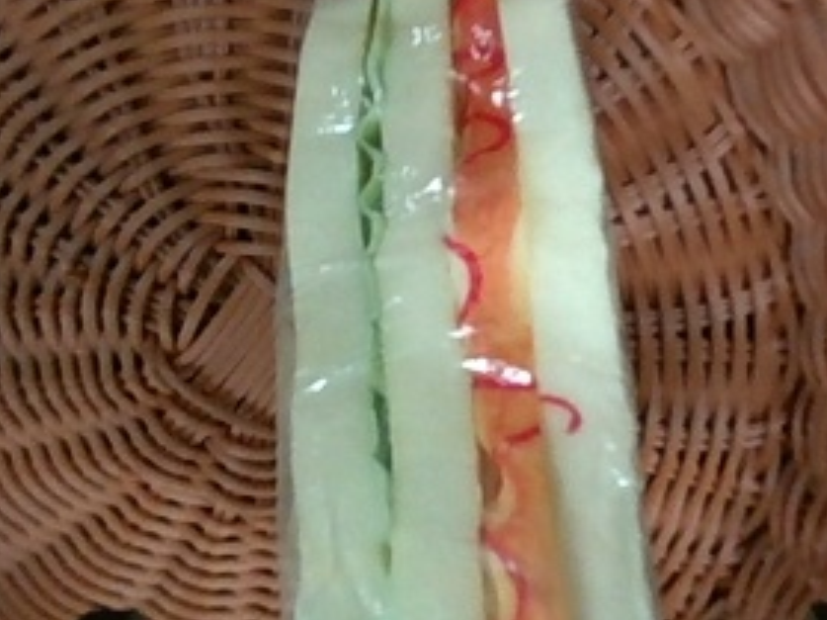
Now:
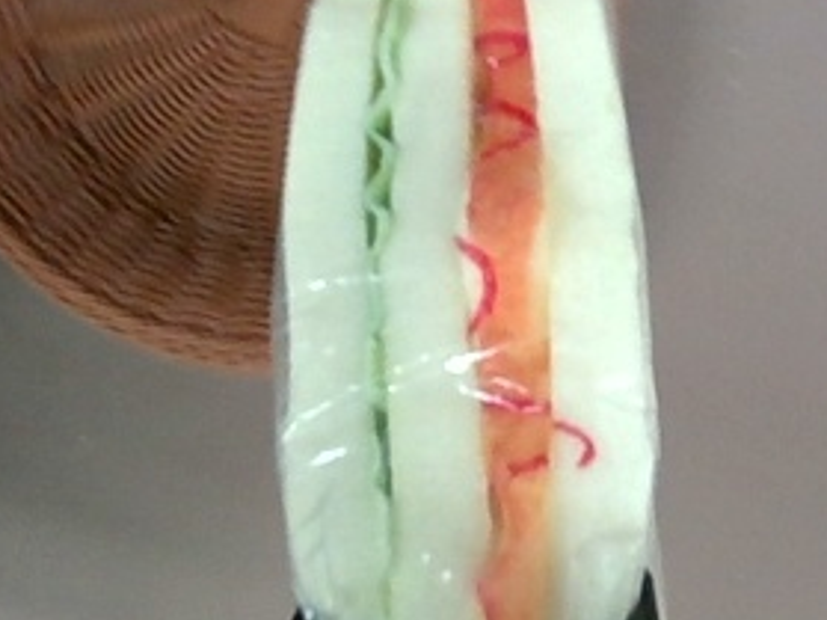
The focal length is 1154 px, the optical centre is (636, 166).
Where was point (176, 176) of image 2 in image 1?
[40, 604]
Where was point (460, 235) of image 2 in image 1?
moved
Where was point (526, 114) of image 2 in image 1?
moved
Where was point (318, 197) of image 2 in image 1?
moved
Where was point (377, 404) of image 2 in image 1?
moved
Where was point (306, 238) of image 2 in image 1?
moved
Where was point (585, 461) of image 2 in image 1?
moved
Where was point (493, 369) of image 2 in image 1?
moved
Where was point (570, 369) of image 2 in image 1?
moved
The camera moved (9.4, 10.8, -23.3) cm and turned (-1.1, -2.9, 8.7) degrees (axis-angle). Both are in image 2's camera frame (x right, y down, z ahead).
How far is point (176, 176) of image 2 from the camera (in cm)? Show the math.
Match in image 1: (40, 604)
Lens distortion: small
With the camera's turn undone = (40, 604) rotated by (1.1, 2.9, -8.7) degrees = (185, 647)
Shift in y = 647 - 176 = 471 px
Pixels from centre = 647 - 166 = 481 px
Depth = (focal length × move down - pixels from centre × move ahead) / shift = (1154 × 10.8 - 481 × (-23.3)) / 471 = (12463.2 - (-11207.3)) / 471 = 23670.5 / 471 = 50.3 cm
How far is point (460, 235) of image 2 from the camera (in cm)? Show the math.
Match in image 1: it moved, so can't triangulate
Depth ≈ 15.9 cm
